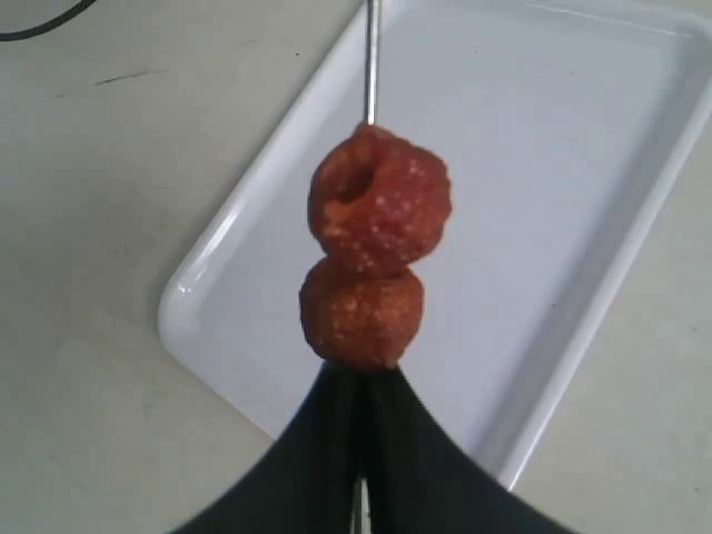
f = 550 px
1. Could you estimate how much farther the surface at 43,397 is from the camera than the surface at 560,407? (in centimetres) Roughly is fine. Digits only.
9
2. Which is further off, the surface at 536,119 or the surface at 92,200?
surface at 92,200
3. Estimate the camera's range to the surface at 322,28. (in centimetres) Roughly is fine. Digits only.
35
